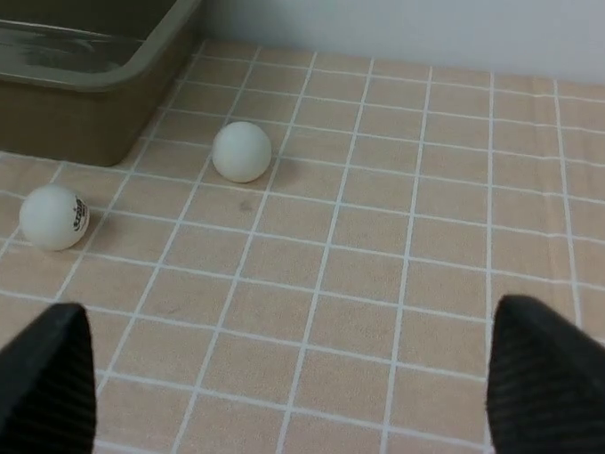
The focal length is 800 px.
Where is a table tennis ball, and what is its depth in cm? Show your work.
Position in the image: (55, 212)
Endpoints: (23, 203), (83, 233)
Apparent size = sqrt((83 - 23)**2 + (233 - 203)**2) = 67 px
Real size ~ 3.9 cm
Distance from the camera = focal length * real size / apparent size = 800 * 3.9 / 67 = 46.6 cm
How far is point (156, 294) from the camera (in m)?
0.463
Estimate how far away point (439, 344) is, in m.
0.433
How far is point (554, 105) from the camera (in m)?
0.610
